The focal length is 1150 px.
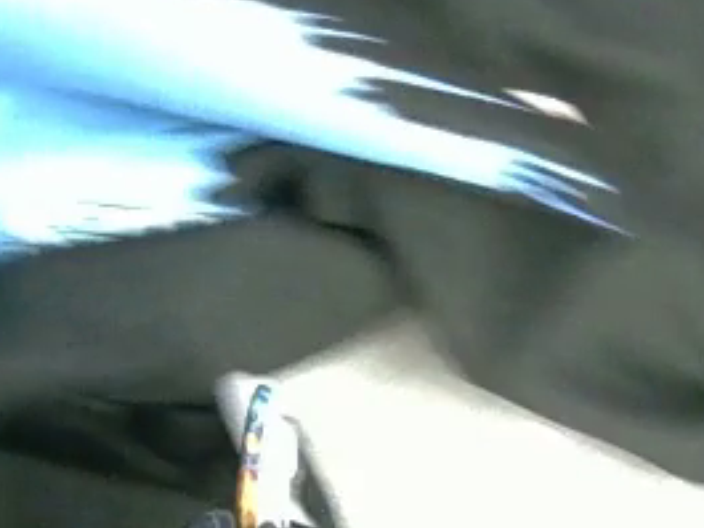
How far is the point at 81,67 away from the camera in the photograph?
7.26 inches

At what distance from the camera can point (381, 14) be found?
238 mm

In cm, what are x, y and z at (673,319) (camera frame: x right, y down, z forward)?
(6.4, 1.2, 23.6)

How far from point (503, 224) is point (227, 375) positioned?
5.9 cm

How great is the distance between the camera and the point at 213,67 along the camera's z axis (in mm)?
185

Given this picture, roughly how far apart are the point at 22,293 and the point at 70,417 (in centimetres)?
3.4

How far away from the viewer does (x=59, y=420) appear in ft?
0.659

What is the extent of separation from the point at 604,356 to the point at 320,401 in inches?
2.48

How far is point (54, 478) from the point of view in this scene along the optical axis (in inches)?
7.80

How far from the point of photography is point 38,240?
0.188 m

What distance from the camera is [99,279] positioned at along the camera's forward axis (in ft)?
0.604

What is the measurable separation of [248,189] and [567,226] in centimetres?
6.0

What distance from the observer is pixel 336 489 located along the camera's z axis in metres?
0.257

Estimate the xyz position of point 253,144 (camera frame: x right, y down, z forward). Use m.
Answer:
(-0.018, -0.020, 0.203)

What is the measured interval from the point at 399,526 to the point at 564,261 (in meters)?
0.080

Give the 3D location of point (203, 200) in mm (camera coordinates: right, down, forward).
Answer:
(-26, -11, 198)

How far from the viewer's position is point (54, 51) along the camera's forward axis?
181 millimetres
